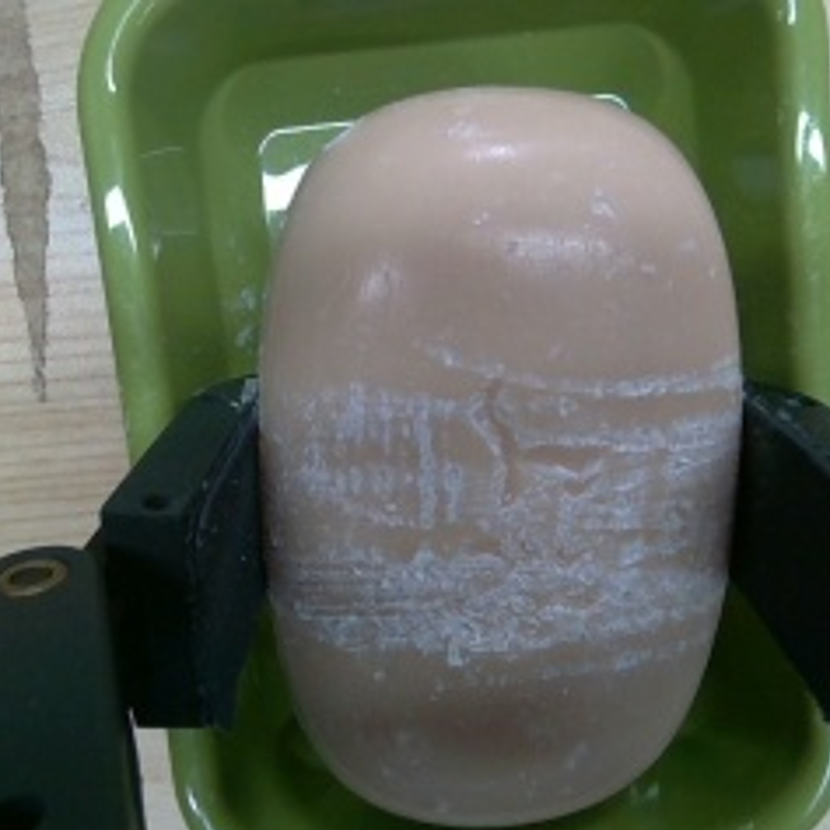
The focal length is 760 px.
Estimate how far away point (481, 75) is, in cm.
11.2
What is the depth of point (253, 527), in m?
0.081
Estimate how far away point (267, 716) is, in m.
0.099
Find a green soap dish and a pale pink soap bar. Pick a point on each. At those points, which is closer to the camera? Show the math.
Green soap dish: at (225, 82), depth ≈ 10.8 cm
Pale pink soap bar: at (499, 351), depth ≈ 6.8 cm
Depths: 6.8 < 10.8
Closer to the camera: pale pink soap bar
